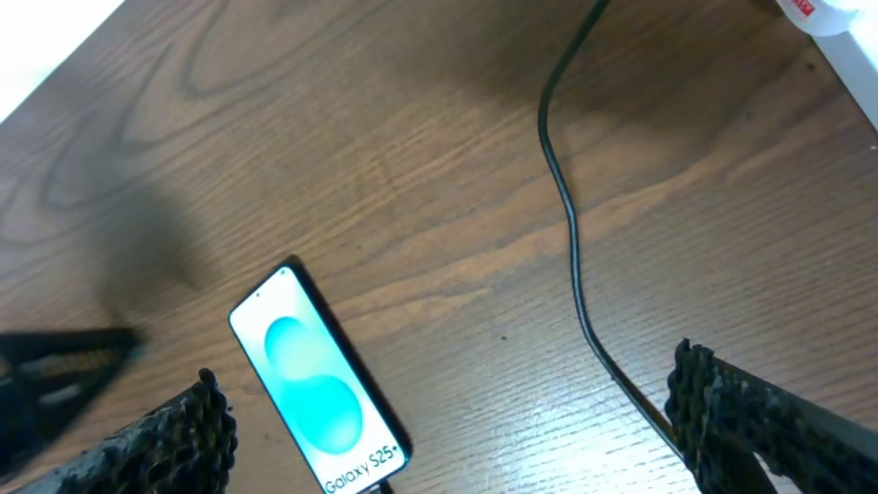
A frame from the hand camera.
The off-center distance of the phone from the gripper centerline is 7.1 cm left.
